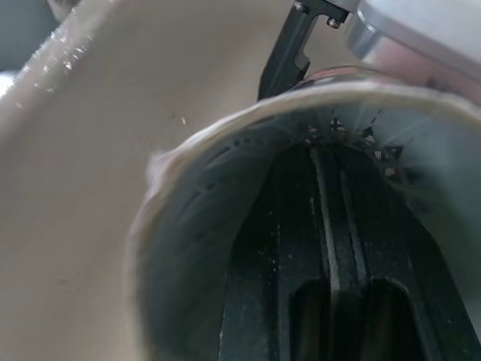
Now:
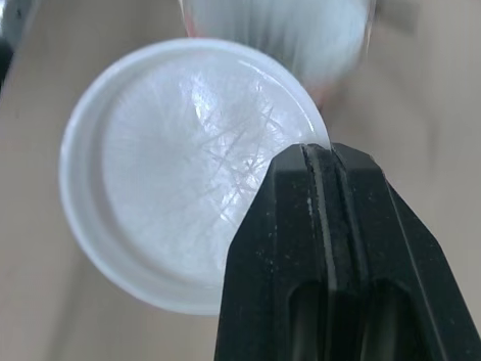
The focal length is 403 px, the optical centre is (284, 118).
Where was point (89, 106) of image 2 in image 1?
moved
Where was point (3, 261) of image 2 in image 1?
out of view
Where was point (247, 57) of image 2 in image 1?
moved
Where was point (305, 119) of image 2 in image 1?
moved
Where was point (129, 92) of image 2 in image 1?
moved
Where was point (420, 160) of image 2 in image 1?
out of view
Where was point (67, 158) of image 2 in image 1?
moved
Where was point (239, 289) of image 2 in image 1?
on the gripper
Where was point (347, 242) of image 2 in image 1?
on the gripper
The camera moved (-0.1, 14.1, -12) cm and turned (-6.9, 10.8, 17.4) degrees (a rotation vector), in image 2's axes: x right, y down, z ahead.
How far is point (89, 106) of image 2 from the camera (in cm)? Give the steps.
Match in image 1: it moved, so can't triangulate
Depth ~ 10.3 cm
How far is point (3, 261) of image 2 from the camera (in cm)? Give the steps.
Match in image 1: out of view, so can't triangulate
Depth ~ 20.5 cm
